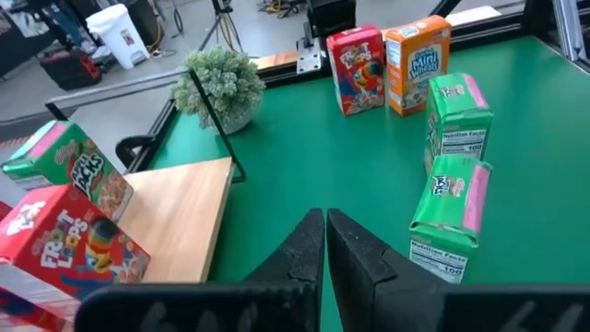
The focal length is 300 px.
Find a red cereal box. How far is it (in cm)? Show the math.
Pixel: (355, 45)
Endpoints: (352, 29), (367, 109)
Apparent span = √((367 - 352)² + (109 - 29)²) = 81 px
Actual span ≈ 12.3 cm
Depth = focal length × actual span / apparent span = 300 × 12.3 / 81 = 45.6 cm
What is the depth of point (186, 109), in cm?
47.7
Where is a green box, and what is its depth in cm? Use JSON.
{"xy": [445, 225], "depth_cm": 18.5}
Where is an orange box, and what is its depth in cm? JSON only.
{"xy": [417, 41], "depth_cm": 38.6}
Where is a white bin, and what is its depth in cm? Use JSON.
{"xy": [109, 23], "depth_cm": 312.4}
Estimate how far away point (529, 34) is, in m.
0.538
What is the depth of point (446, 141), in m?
0.271
